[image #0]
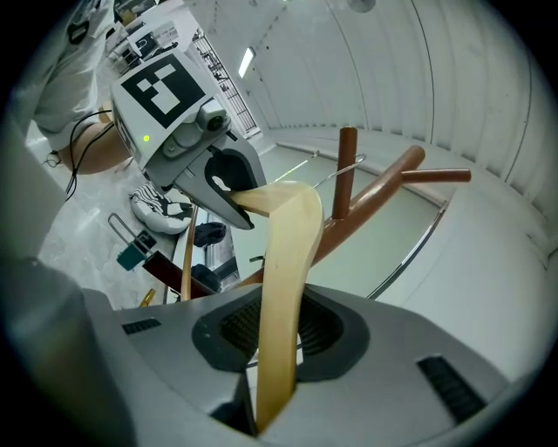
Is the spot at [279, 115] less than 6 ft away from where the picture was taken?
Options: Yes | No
No

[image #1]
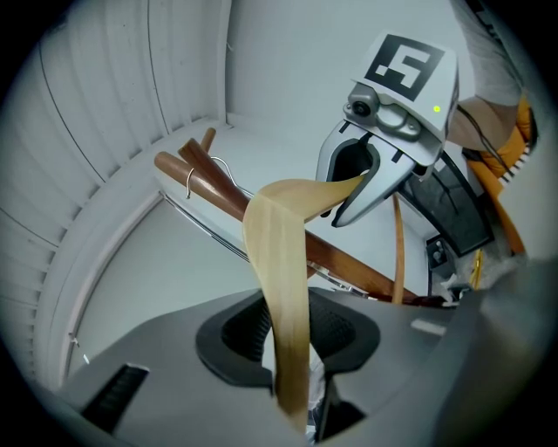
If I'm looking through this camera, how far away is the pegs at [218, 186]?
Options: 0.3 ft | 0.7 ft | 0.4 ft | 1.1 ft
0.4 ft

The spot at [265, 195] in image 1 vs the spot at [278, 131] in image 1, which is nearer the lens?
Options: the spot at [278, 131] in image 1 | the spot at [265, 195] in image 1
the spot at [265, 195] in image 1

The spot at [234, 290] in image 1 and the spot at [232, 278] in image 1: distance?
0.2 ft

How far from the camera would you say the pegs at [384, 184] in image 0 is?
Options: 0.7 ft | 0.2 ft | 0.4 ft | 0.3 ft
0.4 ft

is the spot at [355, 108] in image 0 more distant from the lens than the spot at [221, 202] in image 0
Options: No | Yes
Yes

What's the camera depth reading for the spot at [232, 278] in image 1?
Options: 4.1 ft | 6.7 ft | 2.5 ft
2.5 ft

